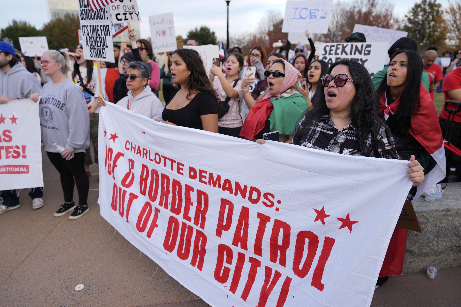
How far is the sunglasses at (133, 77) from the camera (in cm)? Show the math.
Edges: (122, 76), (144, 78)
Real span ≈ 17.8 cm
Span in the image = √((144 - 122)² + (78 - 76)²) = 22 px
Focal length ≈ 310 px
Distance from the camera = focal length × real span / span in the image = 310 × 17.8 / 22 = 250.8 cm
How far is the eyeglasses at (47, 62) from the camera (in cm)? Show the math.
Edges: (41, 60), (54, 62)
Real span ≈ 13.1 cm
Span in the image = √((54 - 41)² + (62 - 60)²) = 13 px
Distance from the camera = focal length × real span / span in the image = 310 × 13.1 / 13 = 312.4 cm
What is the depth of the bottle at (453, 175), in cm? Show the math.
Edges: (452, 167), (452, 182)
Real span ≈ 12.7 cm
Span in the image = 182 - 167 = 15 px
Distance from the camera = focal length × real span / span in the image = 310 × 12.7 / 15 = 262.5 cm
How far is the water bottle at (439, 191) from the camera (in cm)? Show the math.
Edges: (438, 183), (439, 199)
Real span ≈ 12.6 cm
Span in the image = √((439 - 438)² + (199 - 183)²) = 16 px
Distance from the camera = focal length × real span / span in the image = 310 × 12.6 / 16 = 244.1 cm
